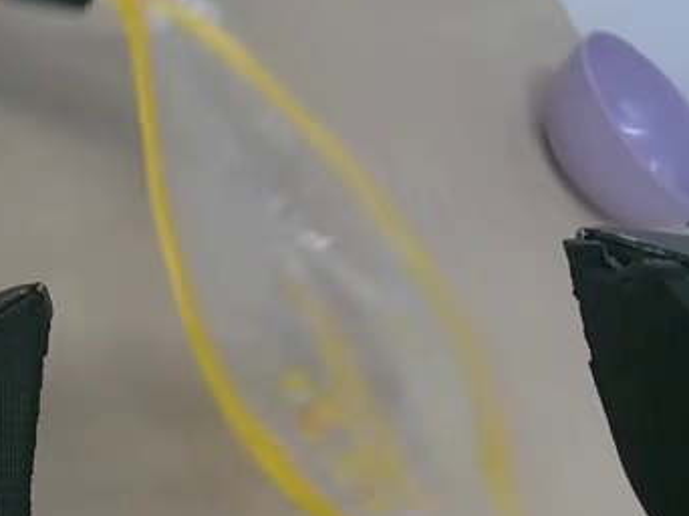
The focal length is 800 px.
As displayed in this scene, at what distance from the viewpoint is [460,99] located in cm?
45.6

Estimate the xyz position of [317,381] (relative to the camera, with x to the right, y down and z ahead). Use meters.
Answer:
(-0.010, 0.043, 0.281)

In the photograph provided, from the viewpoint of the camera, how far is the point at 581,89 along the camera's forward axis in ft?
1.50

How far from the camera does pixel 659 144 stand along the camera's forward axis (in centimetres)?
50.6

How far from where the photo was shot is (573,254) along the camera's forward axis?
0.10m

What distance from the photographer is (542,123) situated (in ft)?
1.68

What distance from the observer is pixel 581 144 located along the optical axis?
0.45 meters

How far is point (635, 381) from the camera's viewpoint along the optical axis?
89mm

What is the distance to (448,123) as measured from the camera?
43.5 cm

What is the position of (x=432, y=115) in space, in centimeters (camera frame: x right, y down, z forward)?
(4.6, -7.5, 42.6)

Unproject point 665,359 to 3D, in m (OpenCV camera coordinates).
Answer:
(0.031, 0.010, 0.081)

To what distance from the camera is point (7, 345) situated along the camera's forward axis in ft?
0.28
